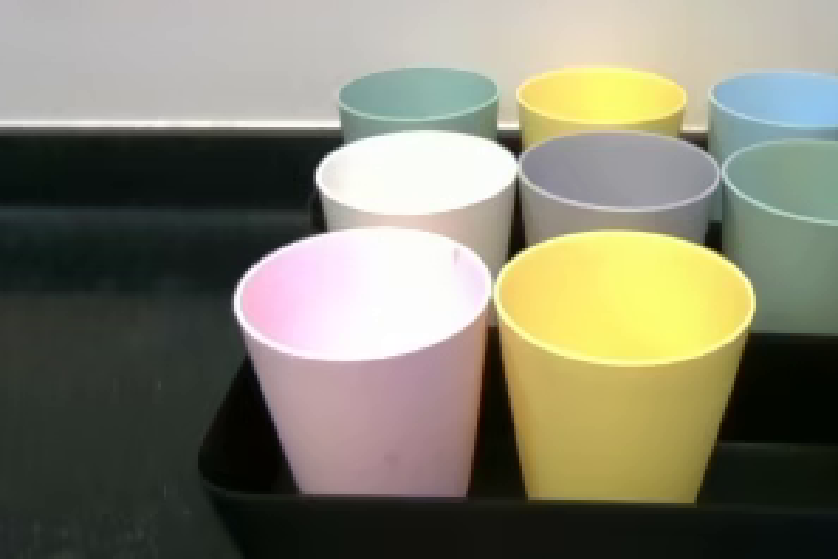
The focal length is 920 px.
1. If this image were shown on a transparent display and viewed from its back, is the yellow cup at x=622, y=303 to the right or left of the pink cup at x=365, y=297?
left
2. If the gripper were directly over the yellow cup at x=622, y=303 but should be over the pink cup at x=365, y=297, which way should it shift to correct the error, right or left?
left
